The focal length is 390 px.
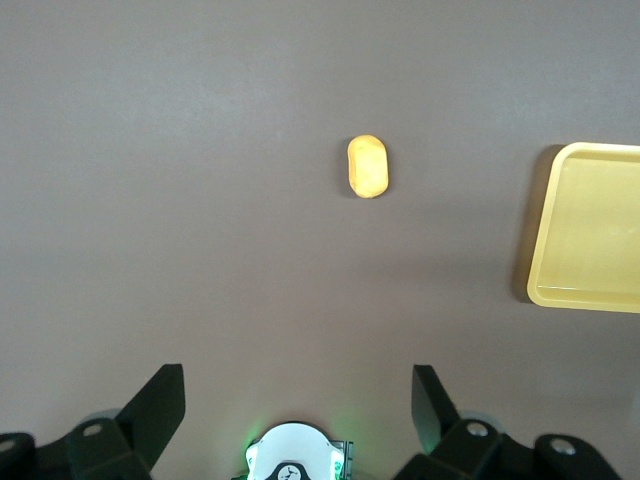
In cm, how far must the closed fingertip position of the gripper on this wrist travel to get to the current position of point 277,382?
59.1

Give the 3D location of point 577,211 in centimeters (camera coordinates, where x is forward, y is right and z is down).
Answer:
(61.1, 40.5, -5.2)

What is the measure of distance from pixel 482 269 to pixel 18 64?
2.672 ft

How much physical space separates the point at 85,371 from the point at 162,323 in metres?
0.19

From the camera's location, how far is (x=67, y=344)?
723 millimetres

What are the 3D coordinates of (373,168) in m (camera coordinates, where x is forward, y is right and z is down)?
(0.564, 0.073, -0.110)

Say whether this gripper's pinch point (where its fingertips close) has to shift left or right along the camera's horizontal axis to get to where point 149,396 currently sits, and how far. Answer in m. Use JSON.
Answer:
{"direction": "left", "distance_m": 0.046}

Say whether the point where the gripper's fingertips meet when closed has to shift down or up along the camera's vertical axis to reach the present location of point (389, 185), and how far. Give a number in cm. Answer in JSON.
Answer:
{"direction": "up", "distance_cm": 15.6}

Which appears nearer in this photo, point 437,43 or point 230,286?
point 437,43

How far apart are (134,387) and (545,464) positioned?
2.622 ft

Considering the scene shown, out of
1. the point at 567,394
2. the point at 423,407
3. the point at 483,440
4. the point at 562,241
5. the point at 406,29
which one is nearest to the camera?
the point at 483,440

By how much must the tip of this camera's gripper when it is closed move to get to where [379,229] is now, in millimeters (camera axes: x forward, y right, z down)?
(475, 103, -87)

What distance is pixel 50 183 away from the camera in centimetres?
65.0

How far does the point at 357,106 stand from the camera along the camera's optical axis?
23.43 inches

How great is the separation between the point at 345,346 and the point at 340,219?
0.23 meters

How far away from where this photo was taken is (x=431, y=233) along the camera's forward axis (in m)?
0.64

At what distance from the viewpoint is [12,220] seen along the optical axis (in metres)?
0.67

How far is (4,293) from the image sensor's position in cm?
70.5

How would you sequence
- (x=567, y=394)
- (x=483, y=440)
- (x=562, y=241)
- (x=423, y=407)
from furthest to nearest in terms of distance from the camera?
(x=567, y=394) > (x=562, y=241) > (x=423, y=407) > (x=483, y=440)

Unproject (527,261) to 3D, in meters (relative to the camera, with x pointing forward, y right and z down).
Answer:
(0.637, 0.338, 0.028)

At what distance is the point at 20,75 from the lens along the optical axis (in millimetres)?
611

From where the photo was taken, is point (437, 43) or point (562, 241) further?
point (562, 241)

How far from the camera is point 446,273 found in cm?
65.0

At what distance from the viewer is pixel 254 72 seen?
23.25 inches

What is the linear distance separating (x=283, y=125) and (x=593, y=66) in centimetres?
46.6

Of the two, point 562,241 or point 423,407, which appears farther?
point 562,241

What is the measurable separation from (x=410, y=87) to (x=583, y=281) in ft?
1.41
